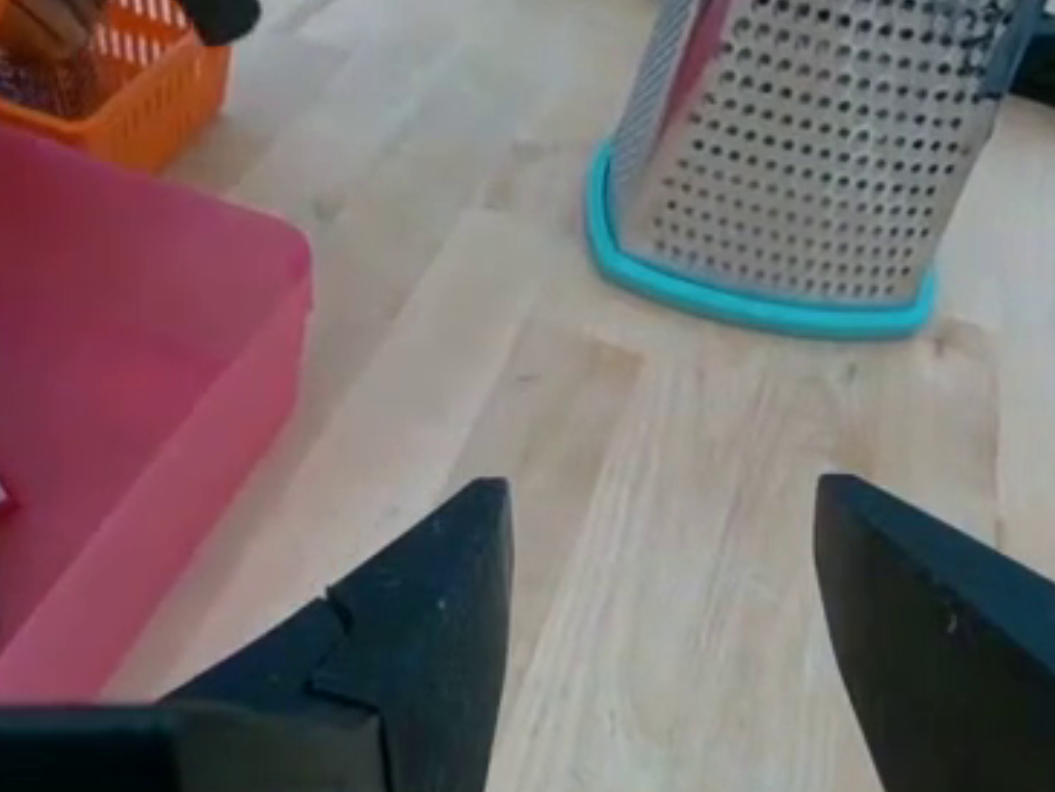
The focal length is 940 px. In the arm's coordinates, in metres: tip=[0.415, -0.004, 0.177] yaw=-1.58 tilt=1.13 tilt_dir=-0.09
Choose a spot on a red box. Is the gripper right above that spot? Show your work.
Red box: pixel (122, 354)
Where the gripper would land: below the image
Error right in the image ≈ -0.141 m
Error up in the image ≈ 0.162 m
Image right, in the arm's axes = (cos(yaw), sin(yaw)) = (cos(-1.58), sin(-1.58)) = (-0.009, -1.000)
Image up, in the arm's axes = (-sin(yaw), cos(yaw)) = (1.000, -0.009)
Move = error right · image right + error up · image up = -0.141 · (-0.009, -1.000) + 0.162 · (1.000, -0.009) = (0.163, 0.140) m
Target = tip + move = (0.415, -0.004) + (0.163, 0.140) = (0.578, 0.136) m
Length of the move = √(0.163² + 0.140²) = 0.215 m
Lined up (within 0.02 m)? 0.215 ≥ 0.02, so no
